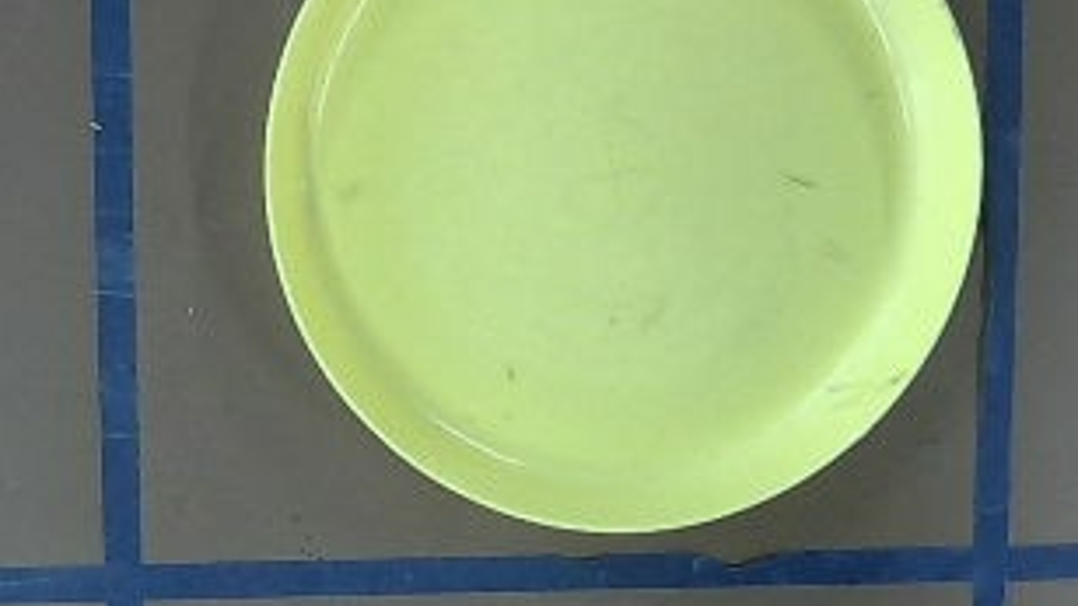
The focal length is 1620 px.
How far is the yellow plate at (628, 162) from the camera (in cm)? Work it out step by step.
Real size ≈ 18.9 cm
Edge pixels: (264, 168), (981, 168)
Size in pixels = 981 − 264 = 717 px
Distance from the camera = focal length × real size / size in pixels = 1620 × 18.9 / 717 = 42.7 cm
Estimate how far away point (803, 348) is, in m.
0.437
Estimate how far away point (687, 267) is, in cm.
43.4
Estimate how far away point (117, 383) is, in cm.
42.7
